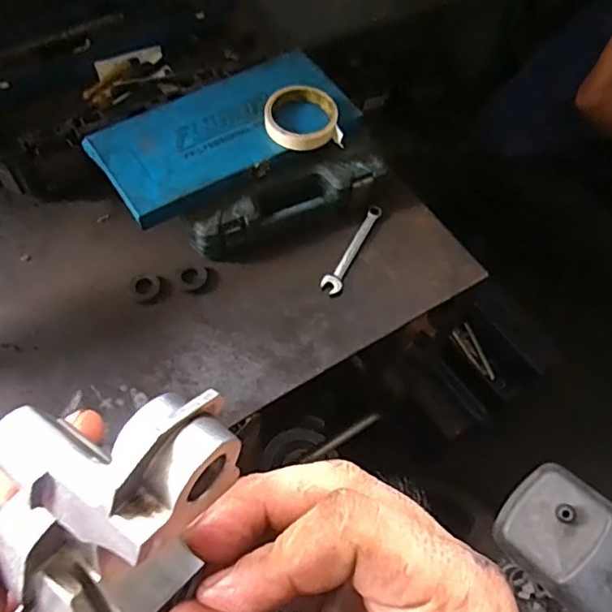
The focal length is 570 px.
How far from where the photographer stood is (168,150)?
2.266 feet

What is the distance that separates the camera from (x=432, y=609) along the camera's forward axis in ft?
0.46

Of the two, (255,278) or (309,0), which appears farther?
(309,0)

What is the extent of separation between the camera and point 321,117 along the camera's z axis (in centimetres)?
73.6

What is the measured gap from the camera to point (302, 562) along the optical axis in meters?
0.14

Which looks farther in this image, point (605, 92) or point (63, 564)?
point (605, 92)

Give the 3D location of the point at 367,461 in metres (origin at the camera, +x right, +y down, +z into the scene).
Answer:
(0.136, 0.346, 1.266)

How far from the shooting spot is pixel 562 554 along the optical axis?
1.781 feet

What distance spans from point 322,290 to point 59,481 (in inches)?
23.59

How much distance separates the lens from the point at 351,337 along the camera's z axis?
0.69 m

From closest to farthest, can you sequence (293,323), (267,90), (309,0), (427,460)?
(293,323)
(267,90)
(309,0)
(427,460)

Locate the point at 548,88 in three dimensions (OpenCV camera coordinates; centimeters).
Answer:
(66.6, -59.7, 156.4)

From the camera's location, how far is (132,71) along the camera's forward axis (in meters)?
0.84

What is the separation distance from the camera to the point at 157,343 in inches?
26.43

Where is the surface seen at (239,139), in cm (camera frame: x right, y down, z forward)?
(-8.4, -20.9, 71.4)

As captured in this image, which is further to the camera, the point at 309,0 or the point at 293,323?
the point at 309,0

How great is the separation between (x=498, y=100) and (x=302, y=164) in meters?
1.16

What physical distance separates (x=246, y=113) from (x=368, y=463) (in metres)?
0.83

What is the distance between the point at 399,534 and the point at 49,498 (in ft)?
0.28

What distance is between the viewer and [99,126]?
0.72 meters

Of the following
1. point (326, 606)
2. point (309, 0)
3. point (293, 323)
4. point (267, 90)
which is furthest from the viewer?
point (309, 0)

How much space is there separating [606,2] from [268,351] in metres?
1.30

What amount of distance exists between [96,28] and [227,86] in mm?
232
